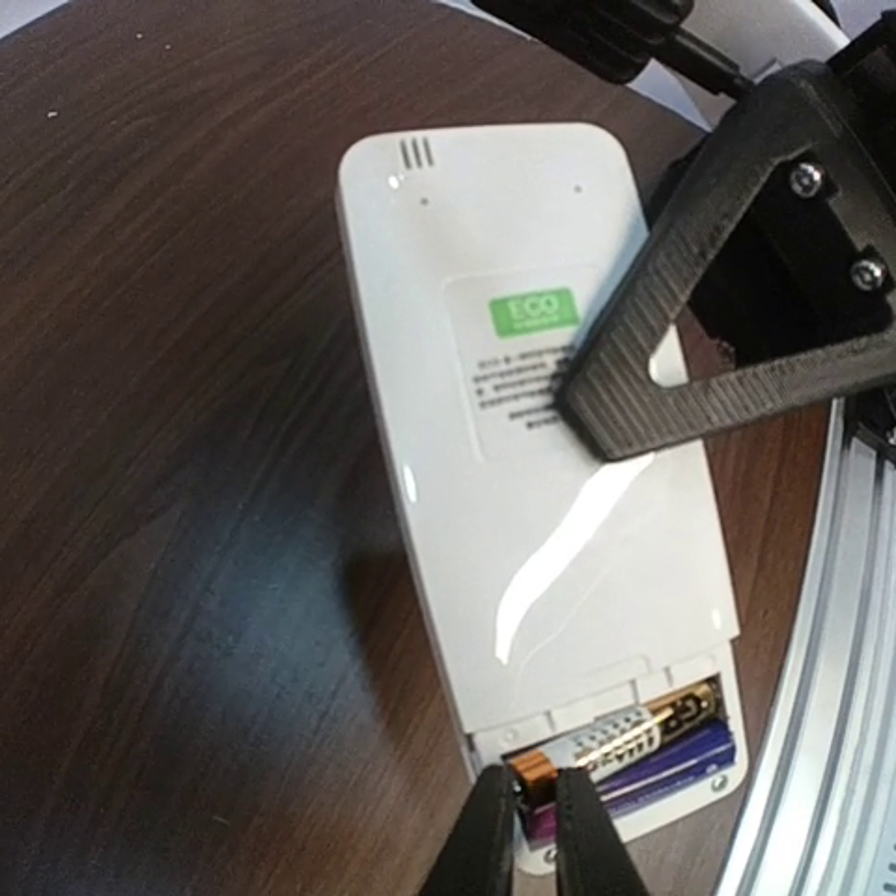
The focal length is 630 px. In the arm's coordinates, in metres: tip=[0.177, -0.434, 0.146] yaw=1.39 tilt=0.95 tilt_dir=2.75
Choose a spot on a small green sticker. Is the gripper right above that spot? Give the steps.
Small green sticker: pixel (547, 308)
Where the gripper would land: (530, 792)
Offset right in the picture ~ -0.007 m (measured in the arm's xy plane; from this camera angle, the point appears right of the landing spot)
Offset up in the picture ~ 0.073 m
Picture right, in the arm's axes = (cos(yaw), sin(yaw)) = (cos(1.39), sin(1.39)) = (0.180, 0.984)
Picture up, in the arm's axes = (-sin(yaw), cos(yaw)) = (-0.984, 0.180)
Move = offset right * picture right + offset up * picture up = -0.007 * (0.180, 0.984) + 0.073 * (-0.984, 0.180) = (-0.073, 0.006) m
Target = tip + move = (0.177, -0.434) + (-0.073, 0.006) = (0.104, -0.428) m
Distance to move = sqrt((-0.073)**2 + 0.006**2) = 0.073 m
Lined up (within 0.02 m)? 0.073 >= 0.02, so no
